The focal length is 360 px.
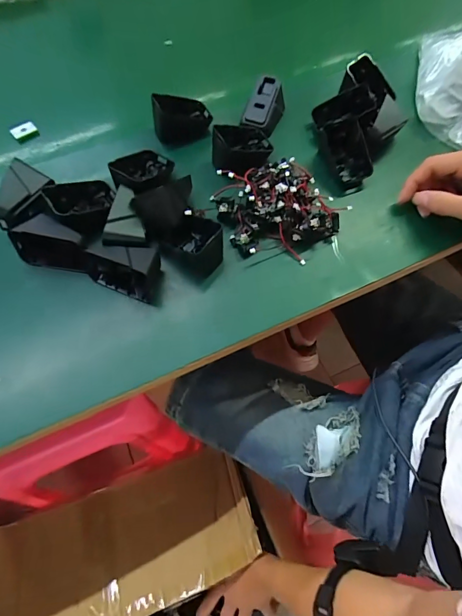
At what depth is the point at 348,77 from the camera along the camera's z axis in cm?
44.3

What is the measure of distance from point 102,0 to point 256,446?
2.532 ft

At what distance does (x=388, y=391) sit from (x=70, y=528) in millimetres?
509

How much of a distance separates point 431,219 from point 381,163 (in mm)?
107

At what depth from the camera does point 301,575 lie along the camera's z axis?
39.8 centimetres

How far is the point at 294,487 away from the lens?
0.412 metres

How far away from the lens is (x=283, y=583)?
0.403 meters

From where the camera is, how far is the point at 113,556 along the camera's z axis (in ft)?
1.764

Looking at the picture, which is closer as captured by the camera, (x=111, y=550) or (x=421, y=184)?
(x=421, y=184)

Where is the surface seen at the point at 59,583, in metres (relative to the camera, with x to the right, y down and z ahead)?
(-0.244, 0.391, 0.517)

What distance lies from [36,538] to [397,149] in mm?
744

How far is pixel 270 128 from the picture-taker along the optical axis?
450 mm

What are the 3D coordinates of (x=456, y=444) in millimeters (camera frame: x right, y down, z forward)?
(215, 130, 347)

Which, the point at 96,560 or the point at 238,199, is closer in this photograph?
the point at 238,199

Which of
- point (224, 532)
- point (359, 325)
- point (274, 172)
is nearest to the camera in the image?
point (274, 172)

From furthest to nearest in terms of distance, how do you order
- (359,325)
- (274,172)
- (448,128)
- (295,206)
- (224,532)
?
(359,325)
(224,532)
(448,128)
(274,172)
(295,206)

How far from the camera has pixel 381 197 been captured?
1.372ft

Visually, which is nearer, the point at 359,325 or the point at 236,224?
the point at 236,224

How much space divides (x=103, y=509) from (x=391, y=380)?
47.1 centimetres

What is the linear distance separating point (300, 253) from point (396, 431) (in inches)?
9.16

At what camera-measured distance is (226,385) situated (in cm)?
45.3

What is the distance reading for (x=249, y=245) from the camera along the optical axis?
14.45 inches

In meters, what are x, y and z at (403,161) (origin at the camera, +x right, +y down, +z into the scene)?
(0.212, -0.181, 0.449)
